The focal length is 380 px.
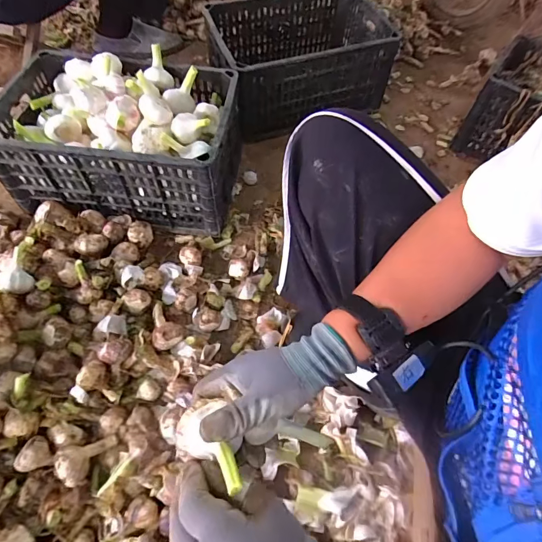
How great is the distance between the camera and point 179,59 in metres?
1.207

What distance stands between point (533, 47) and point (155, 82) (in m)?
1.008

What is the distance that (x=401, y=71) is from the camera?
48.26 inches

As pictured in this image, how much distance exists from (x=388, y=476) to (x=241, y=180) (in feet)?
2.215

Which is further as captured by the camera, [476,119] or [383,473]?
[476,119]

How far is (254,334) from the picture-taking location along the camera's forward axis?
2.474 feet

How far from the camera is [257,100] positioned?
0.949m

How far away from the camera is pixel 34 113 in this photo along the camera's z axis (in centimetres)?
80.7

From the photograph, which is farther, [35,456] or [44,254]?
[44,254]

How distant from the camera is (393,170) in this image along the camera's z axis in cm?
41.3

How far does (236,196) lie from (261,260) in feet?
0.662

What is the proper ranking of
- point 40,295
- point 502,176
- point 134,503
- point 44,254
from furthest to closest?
point 44,254 → point 40,295 → point 134,503 → point 502,176

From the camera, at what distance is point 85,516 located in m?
0.585

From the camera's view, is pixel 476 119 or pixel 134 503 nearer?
pixel 134 503

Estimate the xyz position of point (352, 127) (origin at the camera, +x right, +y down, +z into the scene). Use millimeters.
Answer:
(95, -169, 421)

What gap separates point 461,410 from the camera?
13.64 inches

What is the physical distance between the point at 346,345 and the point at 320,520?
1.244 ft

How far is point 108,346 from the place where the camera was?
0.640 metres

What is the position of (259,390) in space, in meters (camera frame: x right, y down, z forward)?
(-0.009, 0.096, 0.334)

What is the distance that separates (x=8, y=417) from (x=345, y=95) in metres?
1.000

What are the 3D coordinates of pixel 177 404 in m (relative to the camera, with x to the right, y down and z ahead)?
(-0.148, 0.208, 0.649)

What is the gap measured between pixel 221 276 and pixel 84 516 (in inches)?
16.93

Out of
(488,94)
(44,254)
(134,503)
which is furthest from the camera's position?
(488,94)
